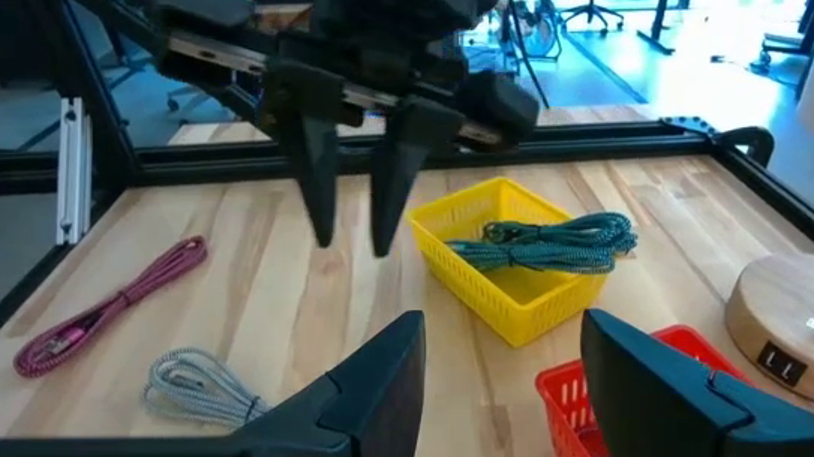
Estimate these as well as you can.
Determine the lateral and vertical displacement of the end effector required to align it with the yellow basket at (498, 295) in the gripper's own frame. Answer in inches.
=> 0.4 in right, 3.6 in down
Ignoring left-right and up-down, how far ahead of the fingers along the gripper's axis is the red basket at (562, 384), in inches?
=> around 5.6 in
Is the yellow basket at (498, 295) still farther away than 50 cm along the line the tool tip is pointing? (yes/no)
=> no
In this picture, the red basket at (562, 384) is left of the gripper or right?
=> right
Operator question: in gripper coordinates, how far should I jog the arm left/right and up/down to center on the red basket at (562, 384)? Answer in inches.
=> 1.7 in right, 4.5 in down
